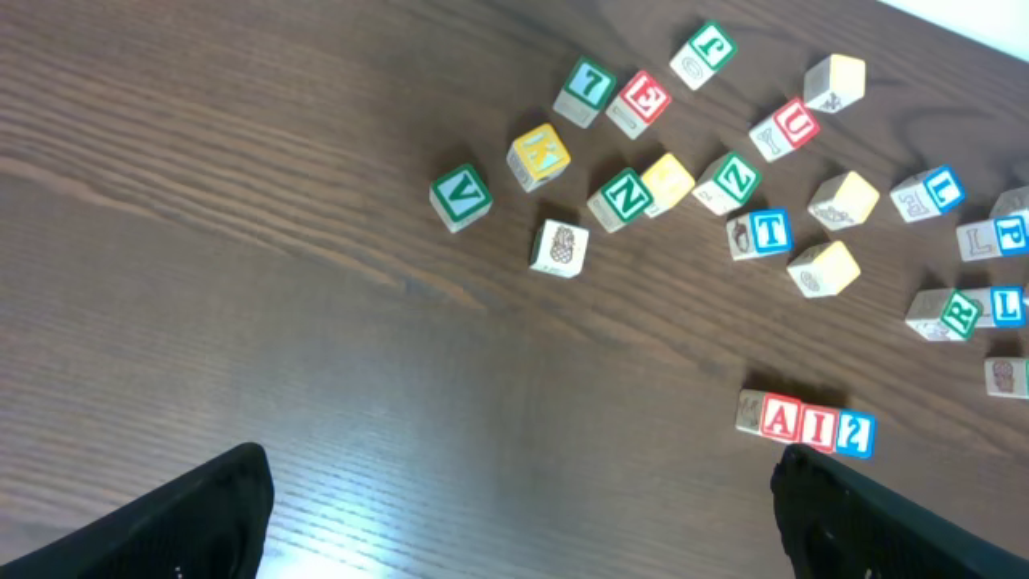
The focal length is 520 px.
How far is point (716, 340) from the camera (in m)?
0.39
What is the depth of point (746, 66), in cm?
41.7
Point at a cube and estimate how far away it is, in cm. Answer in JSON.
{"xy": [459, 193], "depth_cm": 33.5}
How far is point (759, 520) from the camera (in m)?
0.38
